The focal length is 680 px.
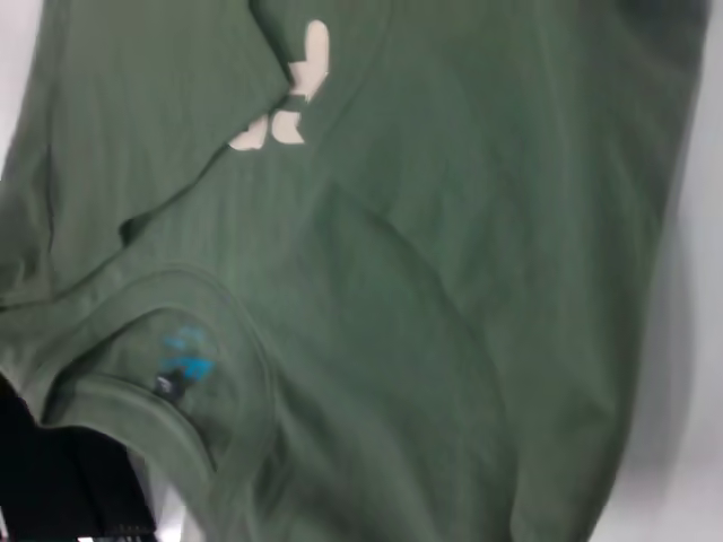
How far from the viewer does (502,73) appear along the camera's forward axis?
235mm

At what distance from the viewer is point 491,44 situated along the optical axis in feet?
0.769

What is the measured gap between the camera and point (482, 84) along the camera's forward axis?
239mm

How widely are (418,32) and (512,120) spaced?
0.049 metres

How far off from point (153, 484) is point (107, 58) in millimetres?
557

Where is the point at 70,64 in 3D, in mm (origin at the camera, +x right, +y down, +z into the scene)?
(-182, -128, 424)

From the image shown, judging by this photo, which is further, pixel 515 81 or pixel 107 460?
pixel 107 460

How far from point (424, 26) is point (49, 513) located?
0.662 m

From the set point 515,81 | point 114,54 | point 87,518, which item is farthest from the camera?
point 87,518

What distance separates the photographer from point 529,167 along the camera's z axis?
0.776 feet

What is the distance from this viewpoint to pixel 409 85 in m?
0.258

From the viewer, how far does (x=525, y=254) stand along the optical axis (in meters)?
0.242

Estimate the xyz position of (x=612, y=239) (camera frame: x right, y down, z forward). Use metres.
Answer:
(0.079, -0.011, 0.223)

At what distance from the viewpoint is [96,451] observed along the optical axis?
2.627 ft

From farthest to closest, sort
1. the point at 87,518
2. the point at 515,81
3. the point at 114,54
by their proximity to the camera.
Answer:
1. the point at 87,518
2. the point at 114,54
3. the point at 515,81

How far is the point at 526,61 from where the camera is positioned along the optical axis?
22.8 centimetres

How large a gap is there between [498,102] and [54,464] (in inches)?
27.10

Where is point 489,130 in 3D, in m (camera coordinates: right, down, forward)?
(0.043, -0.050, 0.240)

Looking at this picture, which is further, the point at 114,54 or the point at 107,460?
the point at 107,460

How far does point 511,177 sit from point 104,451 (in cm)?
71.5

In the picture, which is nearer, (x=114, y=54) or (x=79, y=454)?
(x=114, y=54)

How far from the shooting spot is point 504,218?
0.796 feet

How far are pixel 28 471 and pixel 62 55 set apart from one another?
1.543 feet
